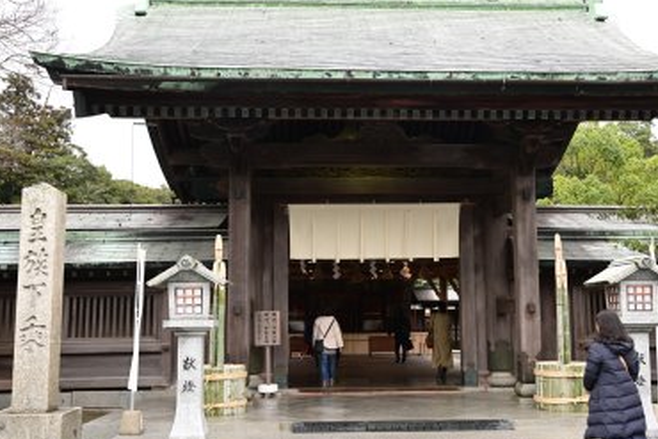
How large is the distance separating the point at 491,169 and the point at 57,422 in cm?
744

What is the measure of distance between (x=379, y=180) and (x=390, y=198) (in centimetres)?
39

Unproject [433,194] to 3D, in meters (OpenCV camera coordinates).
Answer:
(1.86, -0.45, 12.20)

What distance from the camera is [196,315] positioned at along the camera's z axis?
23.5 feet

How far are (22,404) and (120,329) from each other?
16.5ft

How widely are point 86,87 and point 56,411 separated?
4.07 metres

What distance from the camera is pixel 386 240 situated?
12132mm

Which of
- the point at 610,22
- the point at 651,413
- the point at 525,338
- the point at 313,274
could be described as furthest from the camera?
the point at 313,274

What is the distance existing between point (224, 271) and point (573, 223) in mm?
7109

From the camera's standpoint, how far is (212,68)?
893 cm

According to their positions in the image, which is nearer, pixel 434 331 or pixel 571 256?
pixel 571 256

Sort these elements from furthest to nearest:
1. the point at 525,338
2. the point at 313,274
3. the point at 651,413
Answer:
the point at 313,274, the point at 525,338, the point at 651,413

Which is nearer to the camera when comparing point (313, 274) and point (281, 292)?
point (281, 292)

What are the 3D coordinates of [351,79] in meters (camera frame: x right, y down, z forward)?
(0.30, -1.85, 9.01)

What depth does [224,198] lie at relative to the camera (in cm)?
1419

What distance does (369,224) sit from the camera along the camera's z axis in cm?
1215

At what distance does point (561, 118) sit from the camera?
992 centimetres

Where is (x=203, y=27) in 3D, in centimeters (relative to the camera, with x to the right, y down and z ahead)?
(-230, -354, 1273)

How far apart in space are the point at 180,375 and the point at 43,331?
1509 millimetres

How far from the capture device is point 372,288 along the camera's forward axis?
84.0 feet

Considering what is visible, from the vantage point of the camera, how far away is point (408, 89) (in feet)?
30.4

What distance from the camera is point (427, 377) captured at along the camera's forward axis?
1518cm

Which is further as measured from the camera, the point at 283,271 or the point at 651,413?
the point at 283,271
